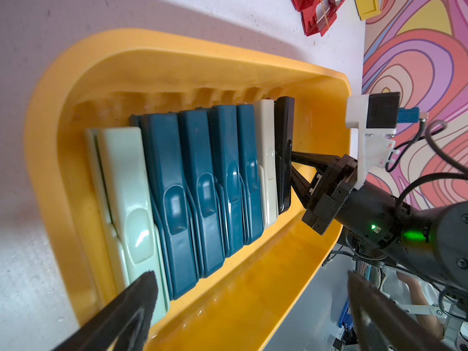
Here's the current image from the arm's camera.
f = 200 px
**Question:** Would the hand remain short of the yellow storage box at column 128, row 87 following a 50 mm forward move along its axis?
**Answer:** Yes

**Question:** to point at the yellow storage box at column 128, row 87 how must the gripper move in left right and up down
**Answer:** 80 mm left and 77 mm up

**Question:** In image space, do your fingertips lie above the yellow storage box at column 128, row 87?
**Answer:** No

